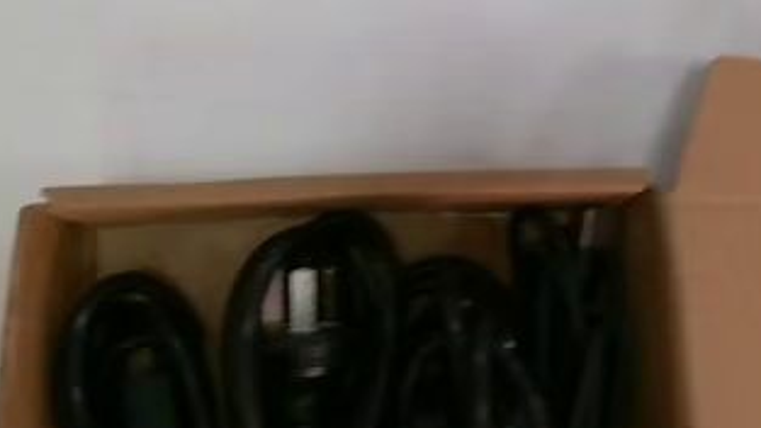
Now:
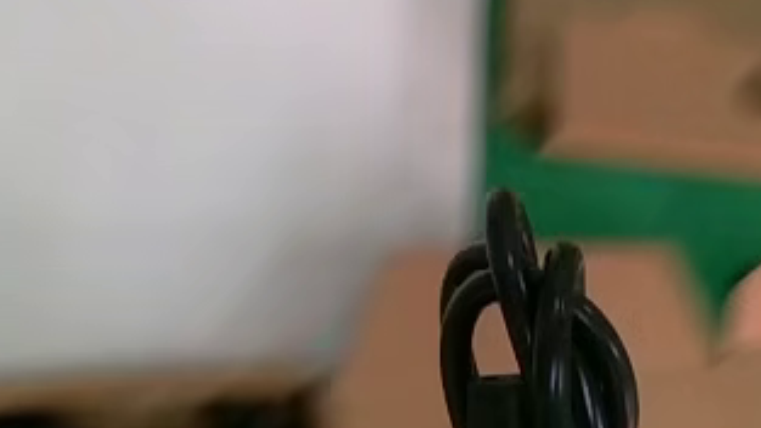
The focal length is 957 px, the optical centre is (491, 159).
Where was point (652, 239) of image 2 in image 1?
out of view
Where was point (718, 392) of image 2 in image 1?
out of view
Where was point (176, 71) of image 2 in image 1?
out of view
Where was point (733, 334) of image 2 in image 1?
out of view
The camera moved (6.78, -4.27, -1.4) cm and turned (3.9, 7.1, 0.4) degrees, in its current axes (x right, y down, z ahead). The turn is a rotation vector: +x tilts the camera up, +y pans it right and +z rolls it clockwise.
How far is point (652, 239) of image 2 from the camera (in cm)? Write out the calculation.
Same point in image 1: out of view, so can't triangulate
Estimated depth ≈ 40.0 cm
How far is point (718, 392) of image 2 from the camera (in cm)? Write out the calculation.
Same point in image 1: out of view, so can't triangulate
Estimated depth ≈ 39.0 cm
